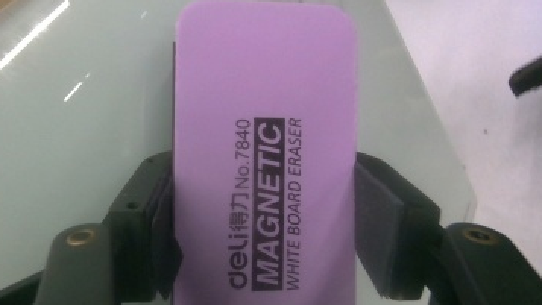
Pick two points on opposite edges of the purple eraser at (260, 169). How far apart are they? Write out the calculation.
Physical span ~ 4.6 cm
Opposite edges: (173, 169), (352, 169)
Span in the image = 352 - 173 = 179 px
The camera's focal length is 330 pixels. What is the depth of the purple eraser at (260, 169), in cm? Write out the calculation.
Distance from the camera = focal length * physical span / span in the image = 330 * 4.6 / 179 = 8.5 cm
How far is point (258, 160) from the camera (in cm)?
8.3
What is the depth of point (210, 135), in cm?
8.3
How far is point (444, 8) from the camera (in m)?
0.430
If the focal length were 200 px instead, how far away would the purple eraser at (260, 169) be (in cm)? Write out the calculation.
Distance from the camera = focal length * physical span / span in the image = 200 * 4.6 / 179 = 5.1 cm
